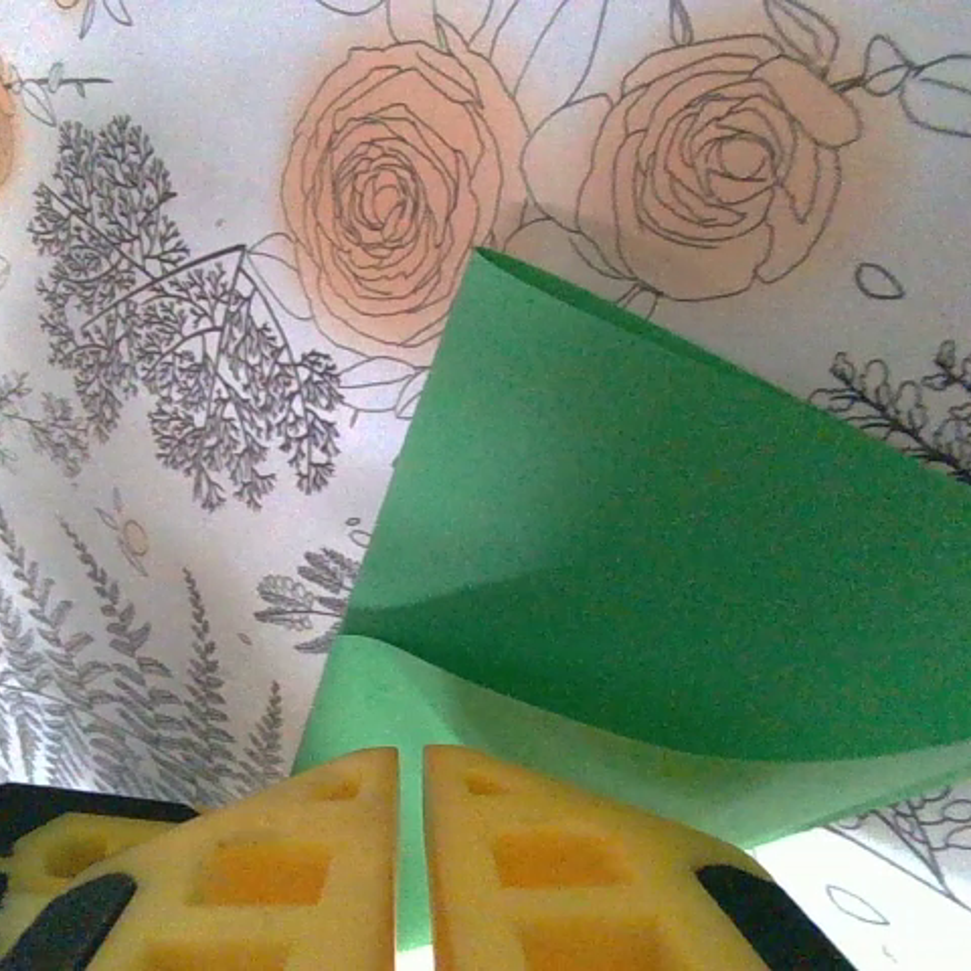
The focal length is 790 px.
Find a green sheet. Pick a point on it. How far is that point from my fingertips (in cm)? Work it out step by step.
Where the fingertips would meet: at (412, 785), depth ≈ 9.3 cm
Green sheet: at (628, 541), depth ≈ 8.8 cm
Ahead = object depth − fingertip depth = 8.8 − 9.3 = -0.5 cm
Right of the fingertips ≈ 2.4 cm
Down from the fingertips ≈ -2.9 cm
Straight-line distance = √(ahead² + right² + down²) = √((-0.5)² + 2.4² + (-2.9)²) = 3.8 cm
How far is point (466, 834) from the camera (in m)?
0.07
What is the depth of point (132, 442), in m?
0.15
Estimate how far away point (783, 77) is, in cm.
7.6
